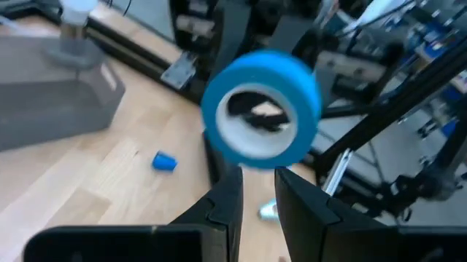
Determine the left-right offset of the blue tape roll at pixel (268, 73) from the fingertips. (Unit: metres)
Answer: right 0.005m
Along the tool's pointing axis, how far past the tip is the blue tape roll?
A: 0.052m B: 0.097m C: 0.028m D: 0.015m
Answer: D
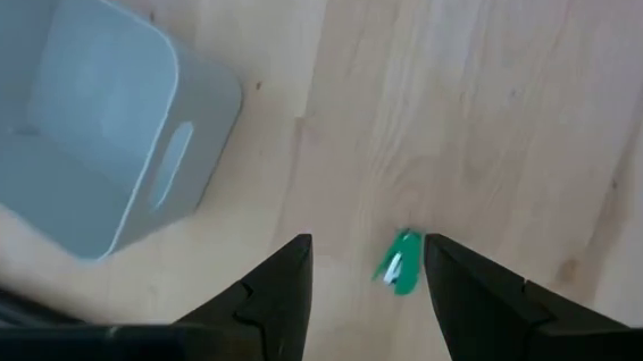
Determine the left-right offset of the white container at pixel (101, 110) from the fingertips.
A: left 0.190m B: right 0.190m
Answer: A
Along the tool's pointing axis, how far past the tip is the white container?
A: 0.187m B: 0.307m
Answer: A
